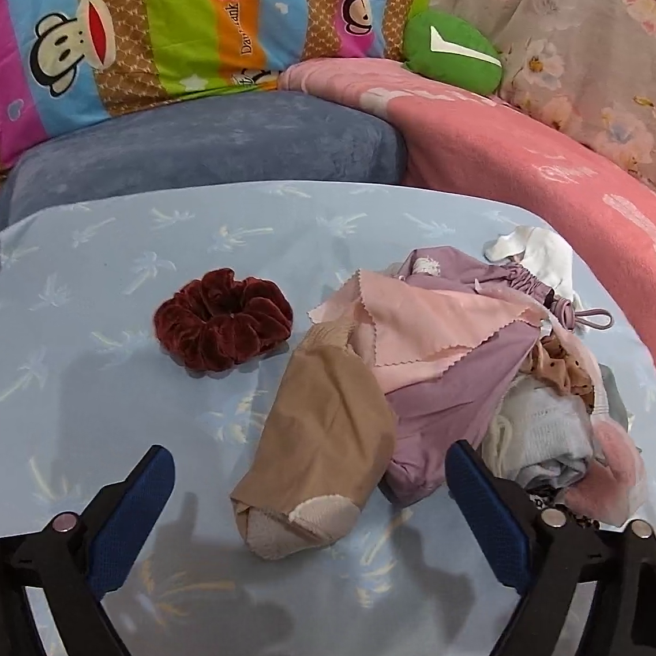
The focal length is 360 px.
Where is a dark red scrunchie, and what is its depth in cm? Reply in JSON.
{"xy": [221, 324], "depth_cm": 18.7}
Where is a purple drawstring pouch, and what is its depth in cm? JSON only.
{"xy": [452, 385], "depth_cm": 14.9}
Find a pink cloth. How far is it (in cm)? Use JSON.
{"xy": [418, 327], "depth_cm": 16.6}
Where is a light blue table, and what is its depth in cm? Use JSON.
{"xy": [71, 291], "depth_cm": 23.8}
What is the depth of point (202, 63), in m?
0.581
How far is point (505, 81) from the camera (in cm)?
79.7
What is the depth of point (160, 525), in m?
0.143
